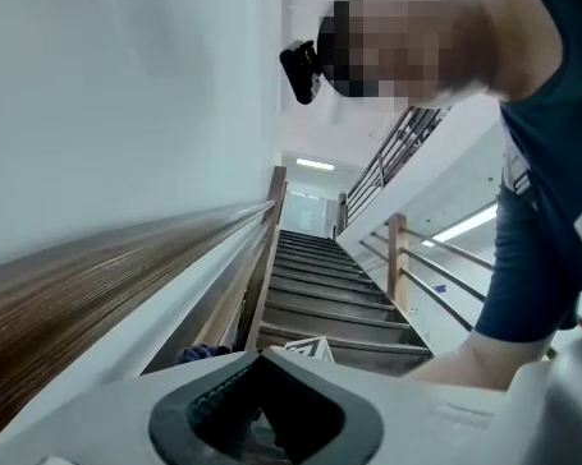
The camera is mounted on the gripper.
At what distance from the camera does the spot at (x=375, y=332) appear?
124cm.

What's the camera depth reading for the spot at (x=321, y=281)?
185cm.

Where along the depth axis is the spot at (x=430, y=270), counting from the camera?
258cm.

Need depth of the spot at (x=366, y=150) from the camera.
465cm.

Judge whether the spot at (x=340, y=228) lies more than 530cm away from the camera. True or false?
False.

